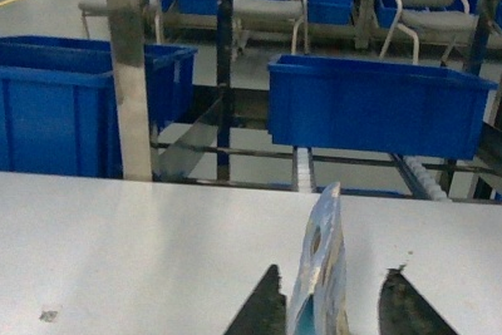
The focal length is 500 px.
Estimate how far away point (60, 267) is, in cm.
50.8
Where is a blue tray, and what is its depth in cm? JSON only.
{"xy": [330, 103], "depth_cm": 104.6}
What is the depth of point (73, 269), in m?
0.51
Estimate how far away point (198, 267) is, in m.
0.52
